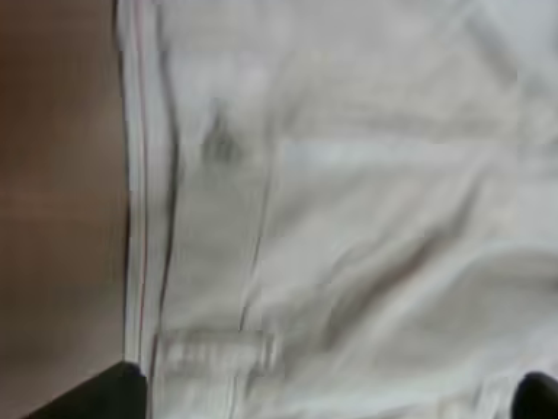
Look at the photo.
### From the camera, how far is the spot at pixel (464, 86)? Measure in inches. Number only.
9.4

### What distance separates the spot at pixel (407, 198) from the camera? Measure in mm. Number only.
243

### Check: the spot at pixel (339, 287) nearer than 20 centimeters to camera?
No.

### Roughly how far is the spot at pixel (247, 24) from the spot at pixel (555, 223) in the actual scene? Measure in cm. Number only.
22.4

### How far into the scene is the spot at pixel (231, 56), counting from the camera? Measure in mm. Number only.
203

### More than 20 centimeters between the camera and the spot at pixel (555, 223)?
Yes.

